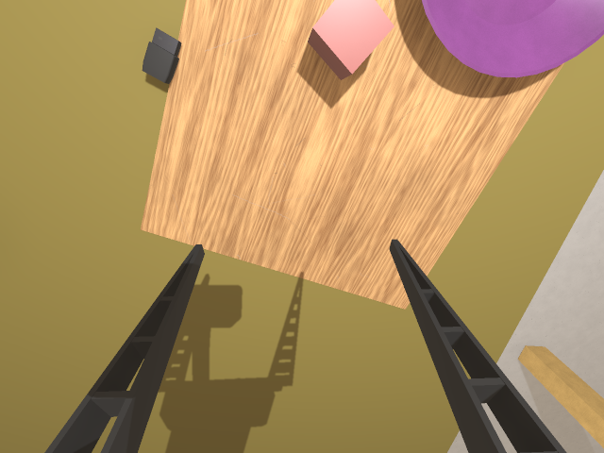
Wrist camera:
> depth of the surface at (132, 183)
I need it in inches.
9.7 in.
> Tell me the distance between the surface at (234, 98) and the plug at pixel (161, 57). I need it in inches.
2.2 in.
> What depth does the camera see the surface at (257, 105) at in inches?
9.0 in.
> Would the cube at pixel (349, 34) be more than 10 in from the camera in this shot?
Nope.
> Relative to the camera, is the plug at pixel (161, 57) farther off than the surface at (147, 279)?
Nope.
